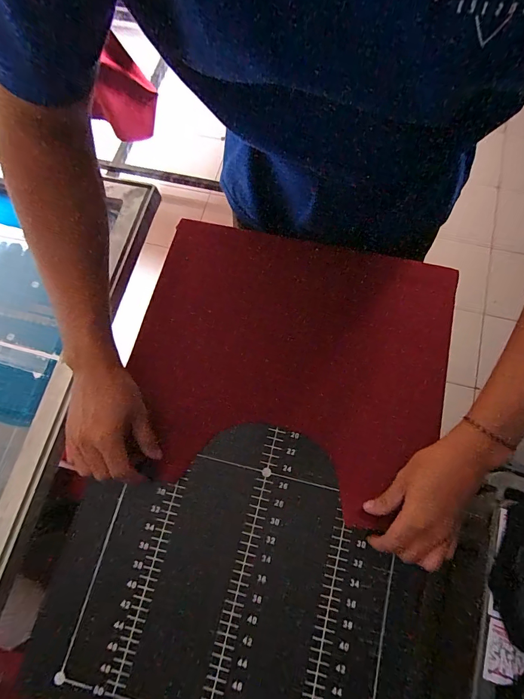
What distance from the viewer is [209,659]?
1.144 ft

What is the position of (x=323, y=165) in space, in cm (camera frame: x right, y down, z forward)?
(7.4, -21.1, 41.3)

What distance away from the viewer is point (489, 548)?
399mm

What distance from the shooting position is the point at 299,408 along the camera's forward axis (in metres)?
0.431

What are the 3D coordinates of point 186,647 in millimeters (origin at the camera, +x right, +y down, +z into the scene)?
(-78, 315, 354)

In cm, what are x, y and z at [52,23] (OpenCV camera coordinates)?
(-15.1, -23.7, 28.3)

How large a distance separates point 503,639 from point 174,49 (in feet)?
2.255

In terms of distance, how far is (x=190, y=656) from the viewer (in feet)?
1.150

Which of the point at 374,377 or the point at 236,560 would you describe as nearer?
the point at 236,560

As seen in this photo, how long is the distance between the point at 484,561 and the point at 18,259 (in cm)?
75.3

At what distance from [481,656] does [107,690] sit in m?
0.406

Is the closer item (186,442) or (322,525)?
(322,525)

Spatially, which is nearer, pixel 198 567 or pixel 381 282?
pixel 198 567

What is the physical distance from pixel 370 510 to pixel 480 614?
19.3cm

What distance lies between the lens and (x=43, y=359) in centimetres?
48.1

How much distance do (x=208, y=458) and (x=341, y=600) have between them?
213mm

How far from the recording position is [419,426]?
39.6 centimetres

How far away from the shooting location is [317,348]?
0.452m

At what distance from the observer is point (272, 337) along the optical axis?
467 millimetres

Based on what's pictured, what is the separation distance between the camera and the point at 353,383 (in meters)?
0.434

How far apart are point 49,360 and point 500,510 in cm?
61.7
